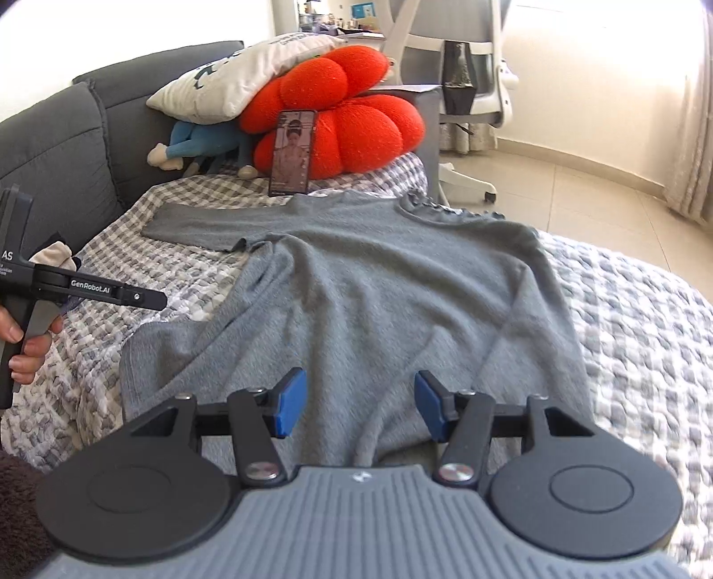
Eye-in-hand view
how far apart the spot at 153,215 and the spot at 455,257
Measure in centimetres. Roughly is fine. 58
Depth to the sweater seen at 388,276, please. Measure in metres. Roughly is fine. 0.33
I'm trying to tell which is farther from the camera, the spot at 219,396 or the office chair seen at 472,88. office chair seen at 472,88
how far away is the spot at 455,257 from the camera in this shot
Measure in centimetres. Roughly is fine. 34
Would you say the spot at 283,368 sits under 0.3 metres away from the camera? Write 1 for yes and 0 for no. 1
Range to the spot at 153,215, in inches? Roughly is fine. 22
